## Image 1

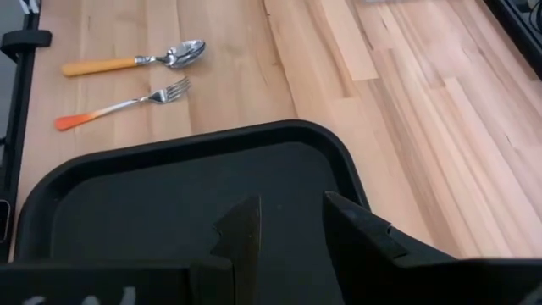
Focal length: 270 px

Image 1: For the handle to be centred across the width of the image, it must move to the right.
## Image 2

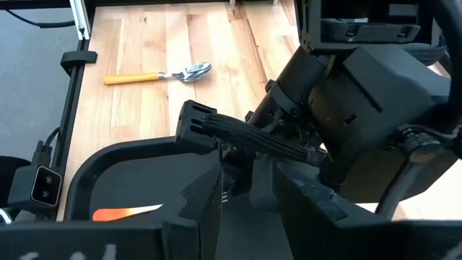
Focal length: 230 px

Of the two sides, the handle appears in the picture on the left.
